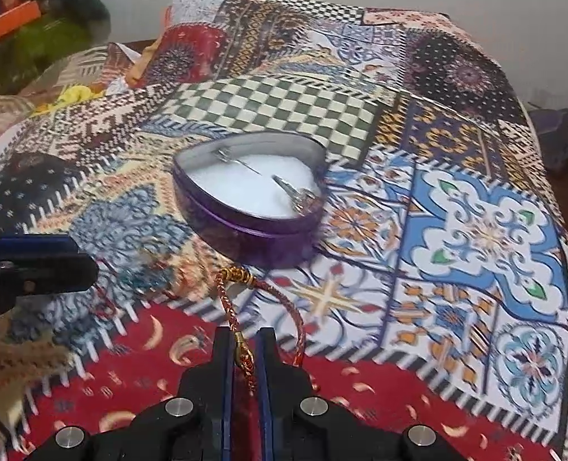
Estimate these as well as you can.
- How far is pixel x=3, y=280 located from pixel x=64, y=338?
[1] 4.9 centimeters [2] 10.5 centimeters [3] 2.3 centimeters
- [1] 4.9 centimeters
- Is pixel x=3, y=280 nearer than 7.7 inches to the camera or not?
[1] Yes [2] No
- [1] Yes
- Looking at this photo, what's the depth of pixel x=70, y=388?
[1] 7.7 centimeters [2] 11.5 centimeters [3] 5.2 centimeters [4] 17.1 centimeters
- [2] 11.5 centimeters
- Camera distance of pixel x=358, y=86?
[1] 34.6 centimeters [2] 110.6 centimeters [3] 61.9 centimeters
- [1] 34.6 centimeters
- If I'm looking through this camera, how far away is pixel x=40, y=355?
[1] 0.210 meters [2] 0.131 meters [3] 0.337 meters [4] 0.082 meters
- [2] 0.131 meters
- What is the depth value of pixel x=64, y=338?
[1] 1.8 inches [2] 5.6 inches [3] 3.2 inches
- [2] 5.6 inches
